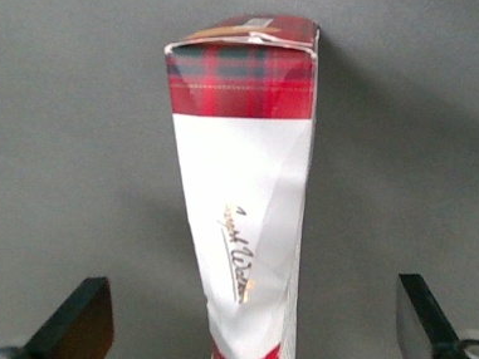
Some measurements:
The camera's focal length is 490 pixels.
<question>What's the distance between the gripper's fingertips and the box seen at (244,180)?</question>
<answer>Around 0.050 meters to the box seen at (244,180).</answer>
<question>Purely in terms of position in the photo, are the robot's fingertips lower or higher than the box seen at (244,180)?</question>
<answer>The robot's fingertips are lower in the photo.</answer>
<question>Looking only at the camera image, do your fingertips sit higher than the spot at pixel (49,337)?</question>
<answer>Yes.</answer>
